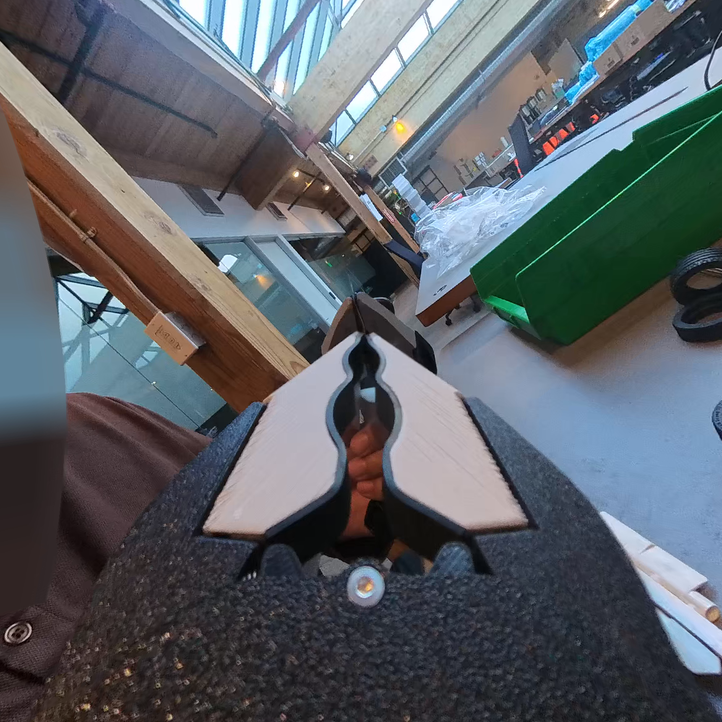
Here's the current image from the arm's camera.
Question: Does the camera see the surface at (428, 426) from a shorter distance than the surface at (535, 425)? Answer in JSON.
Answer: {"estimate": true}

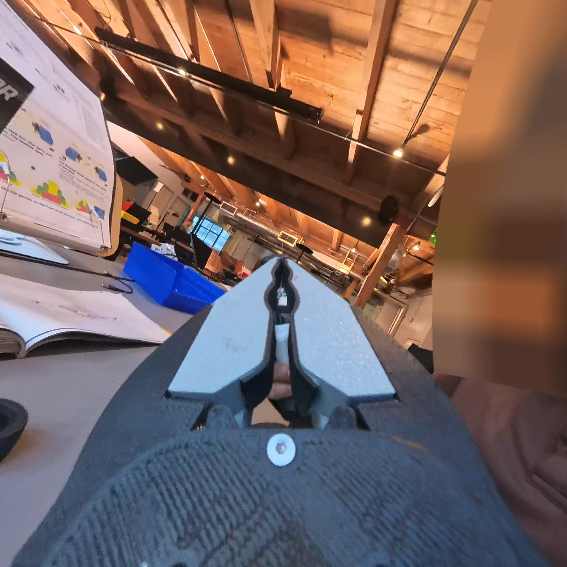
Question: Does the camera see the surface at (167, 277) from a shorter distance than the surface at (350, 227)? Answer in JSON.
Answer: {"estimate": true}

